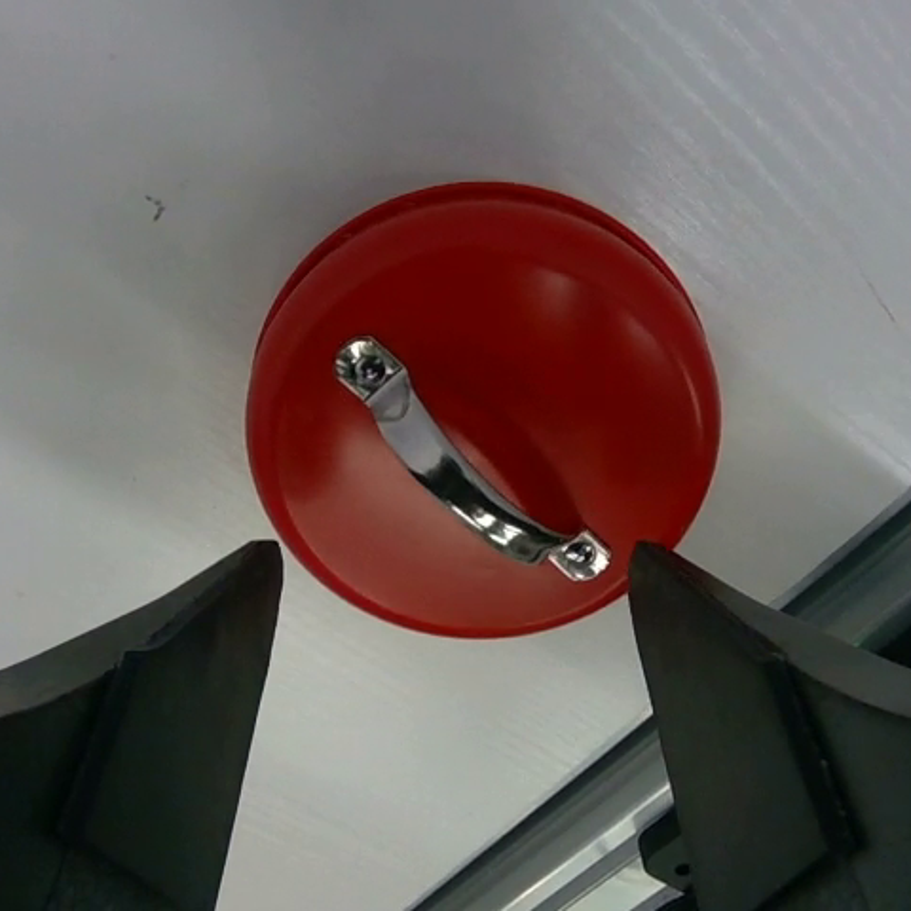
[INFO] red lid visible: true
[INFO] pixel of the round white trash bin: can't see any round white trash bin
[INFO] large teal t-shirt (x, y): can't see any large teal t-shirt
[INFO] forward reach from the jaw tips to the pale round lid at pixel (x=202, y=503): not visible
